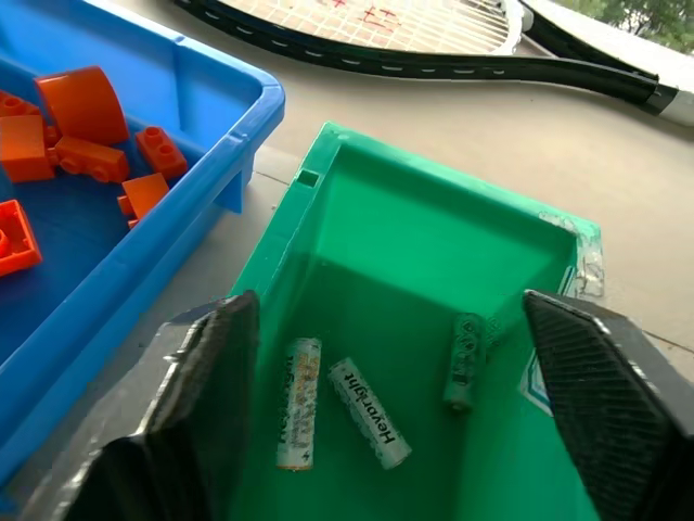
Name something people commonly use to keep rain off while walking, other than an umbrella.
A raincoat

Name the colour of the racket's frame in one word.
Black

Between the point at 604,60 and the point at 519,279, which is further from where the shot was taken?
The point at 604,60

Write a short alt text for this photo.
A gripper reaches over a green bin holding batteries, beside a blue bin of orange toy blocks and a racket.

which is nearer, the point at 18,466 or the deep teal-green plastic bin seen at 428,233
The point at 18,466

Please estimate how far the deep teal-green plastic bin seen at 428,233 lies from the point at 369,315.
5.6 centimeters

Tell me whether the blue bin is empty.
No, the blue bin has several orange pieces in it.

